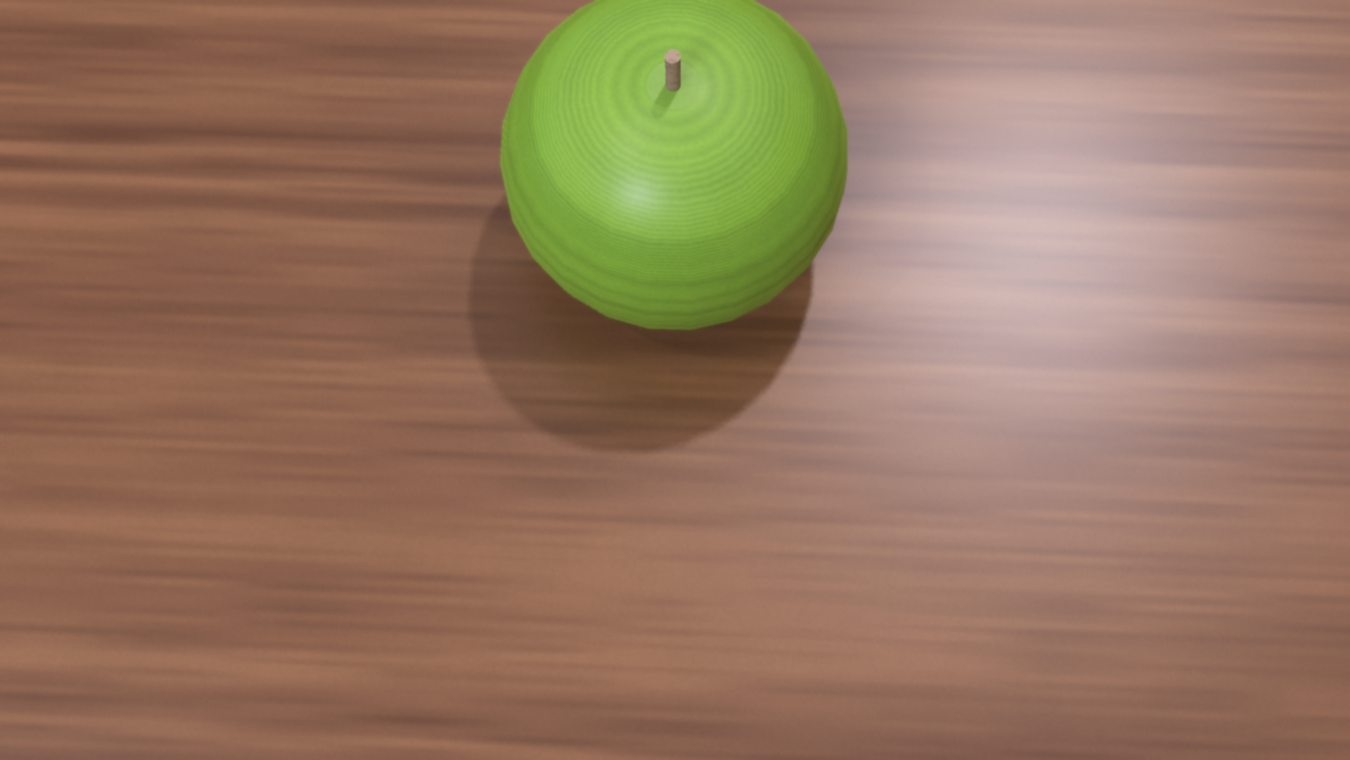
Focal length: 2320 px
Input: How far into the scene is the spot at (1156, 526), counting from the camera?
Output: It's 41.1 centimetres away.
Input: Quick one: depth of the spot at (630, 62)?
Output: Around 38.0 centimetres.
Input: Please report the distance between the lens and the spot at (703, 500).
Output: Maybe 41.3 centimetres.
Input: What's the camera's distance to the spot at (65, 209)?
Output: Depth: 43.2 centimetres.
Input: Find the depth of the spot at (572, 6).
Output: That's 44.5 centimetres.
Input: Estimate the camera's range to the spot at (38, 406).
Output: Its depth is about 42.0 centimetres.
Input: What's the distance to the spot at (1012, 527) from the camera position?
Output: Roughly 41.1 centimetres from the viewpoint.
